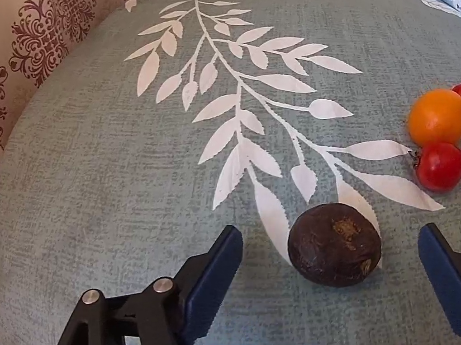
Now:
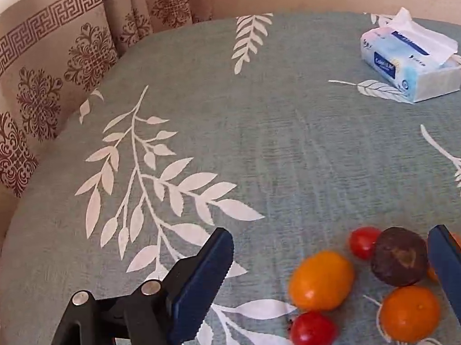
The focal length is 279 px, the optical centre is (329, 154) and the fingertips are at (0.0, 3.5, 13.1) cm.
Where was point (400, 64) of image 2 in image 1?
out of view
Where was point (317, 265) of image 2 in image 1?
[436, 98]
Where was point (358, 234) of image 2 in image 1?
[459, 88]
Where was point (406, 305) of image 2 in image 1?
out of view
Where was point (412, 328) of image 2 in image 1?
out of view
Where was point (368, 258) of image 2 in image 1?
out of view
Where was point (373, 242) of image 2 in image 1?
out of view
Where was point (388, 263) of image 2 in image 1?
out of view
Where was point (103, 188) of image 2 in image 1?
[164, 51]
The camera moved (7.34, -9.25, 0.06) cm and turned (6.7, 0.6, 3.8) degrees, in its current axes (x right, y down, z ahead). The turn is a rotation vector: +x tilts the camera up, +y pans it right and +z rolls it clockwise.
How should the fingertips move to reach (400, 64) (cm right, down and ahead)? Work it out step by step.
Match in image 1: out of view, so can't triangulate
Depth ≈ 32.1 cm
Right of the camera ≈ 8.6 cm
Down from the camera ≈ -11.0 cm
From the fingertips = (right, down, depth) - fingertips = (8.6, -11.0, 32.1) - (0.0, 3.5, 13.1) = (8.6, -14.5, 19.0) cm
Between the fingers? no
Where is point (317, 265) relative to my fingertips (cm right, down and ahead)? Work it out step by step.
Match in image 1: (436, 98)
Lens distortion: too large to triangulate
Depth ≈ 16.5 cm
Right of the camera ≈ -0.8 cm
Down from the camera ≈ 7.0 cm
From the fingertips = (right, down, depth) - fingertips = (-0.8, 7.0, 16.5) - (0.0, 3.5, 13.1) = (-0.8, 3.5, 3.4) cm
Between the fingers? no
